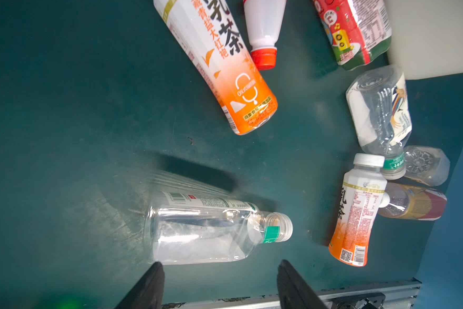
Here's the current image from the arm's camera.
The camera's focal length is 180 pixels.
fingertips to the white red-capped bottle at (264, 6), forward component along the gripper's pointing direction only, in inches? Reply in plain English. Answer: Still 6.7 inches.
In the wrist camera's image, what's the vertical gap between the white red-capped bottle at (264, 6) and the gripper's pointing direction, in inches? Reply in plain English. Answer: 5.6 inches up in the tool frame.
How far do I shift left or right to line up with the white red-capped bottle at (264, 6), in inches? Reply in plain English. Answer: It comes to 1.9 inches to the right.
how far from the orange-and-white bottle at (364, 185) are the gripper tips right now
(in inches) Reply in plain English. Answer: About 12.2 inches from the orange-and-white bottle at (364, 185).
